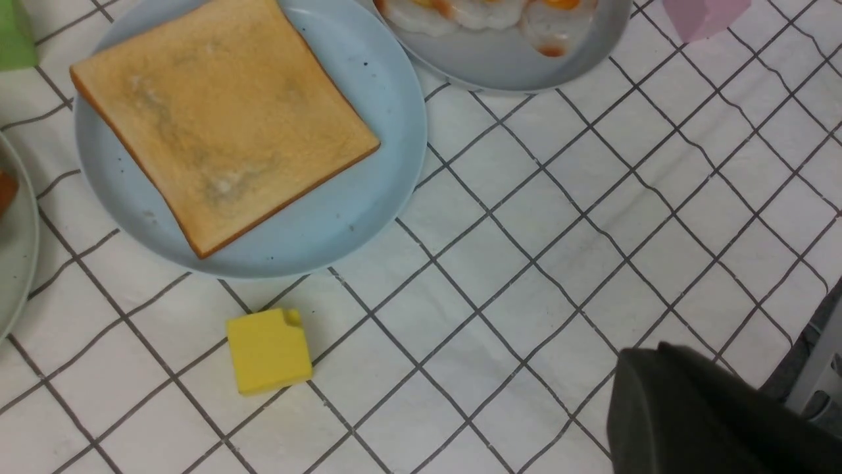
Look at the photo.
How far is the yellow cube near (267, 343) from where the picture was taken? Round it. Say it as you would aloud. twenty-nine centimetres
To grasp the yellow cube near (267, 343), what opening width is needed? Round it. Say it as you would aloud. three centimetres
How much is the distance from the slice near (214, 96) to the yellow cube near (267, 343)? Round it. Say it as you would aloud. fourteen centimetres
What is the true 3D distance from the blue plate near (331, 221) to the green cube near (18, 54)? Round it. Say it as you would aloud. nineteen centimetres
